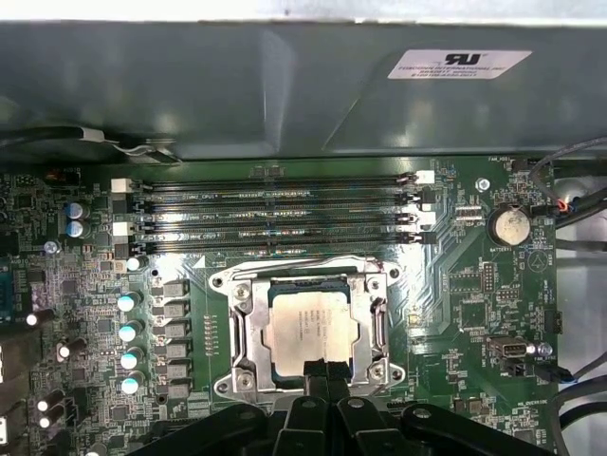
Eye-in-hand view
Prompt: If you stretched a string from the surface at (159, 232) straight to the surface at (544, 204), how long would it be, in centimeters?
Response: Around 20.8 cm

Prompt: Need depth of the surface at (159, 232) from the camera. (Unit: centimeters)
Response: Around 19.2 cm

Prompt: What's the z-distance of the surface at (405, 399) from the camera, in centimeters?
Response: Around 20.8 cm

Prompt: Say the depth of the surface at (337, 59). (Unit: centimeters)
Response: Around 8.8 cm

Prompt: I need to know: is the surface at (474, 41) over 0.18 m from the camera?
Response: No

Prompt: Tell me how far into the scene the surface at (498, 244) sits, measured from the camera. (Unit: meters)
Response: Around 0.211 m

